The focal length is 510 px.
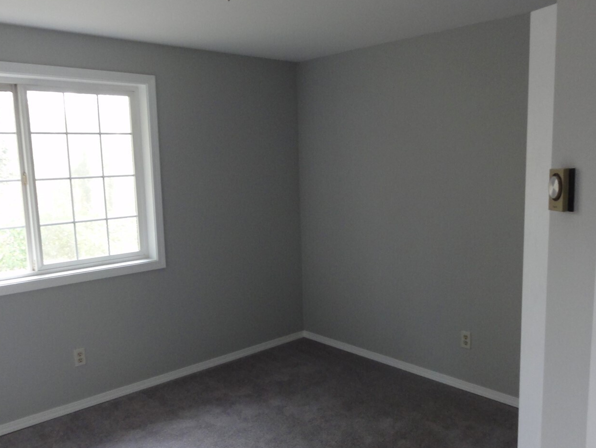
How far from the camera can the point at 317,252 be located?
4.34 metres

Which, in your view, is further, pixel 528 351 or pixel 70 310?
pixel 70 310

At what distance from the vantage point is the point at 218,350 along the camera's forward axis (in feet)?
13.0

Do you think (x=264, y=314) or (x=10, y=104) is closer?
(x=10, y=104)

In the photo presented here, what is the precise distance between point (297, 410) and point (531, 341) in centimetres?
187

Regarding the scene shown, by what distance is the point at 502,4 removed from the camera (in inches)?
107

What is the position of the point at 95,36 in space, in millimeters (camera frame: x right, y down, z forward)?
(-1264, -1168, 3221)

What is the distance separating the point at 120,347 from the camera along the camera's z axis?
344 cm

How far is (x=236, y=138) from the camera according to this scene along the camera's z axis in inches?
156

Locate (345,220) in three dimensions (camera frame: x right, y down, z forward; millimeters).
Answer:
(383, -30, 4074)

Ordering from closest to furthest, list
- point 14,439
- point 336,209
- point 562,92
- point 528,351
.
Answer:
1. point 562,92
2. point 528,351
3. point 14,439
4. point 336,209

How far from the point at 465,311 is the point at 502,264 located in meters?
0.42

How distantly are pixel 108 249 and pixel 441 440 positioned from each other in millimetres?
2423

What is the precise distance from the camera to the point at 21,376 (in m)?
3.03

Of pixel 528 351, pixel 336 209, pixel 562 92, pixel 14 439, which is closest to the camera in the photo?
pixel 562 92

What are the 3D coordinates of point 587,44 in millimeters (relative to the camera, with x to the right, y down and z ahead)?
(657, -406, 1165)

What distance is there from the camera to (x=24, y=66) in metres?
2.95

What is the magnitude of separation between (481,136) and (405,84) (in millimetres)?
678

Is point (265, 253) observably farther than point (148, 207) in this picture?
Yes

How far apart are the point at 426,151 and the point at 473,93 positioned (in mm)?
484

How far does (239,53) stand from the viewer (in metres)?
3.84

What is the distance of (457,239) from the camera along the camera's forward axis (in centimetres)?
336

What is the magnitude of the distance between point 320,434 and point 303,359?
1.14 metres
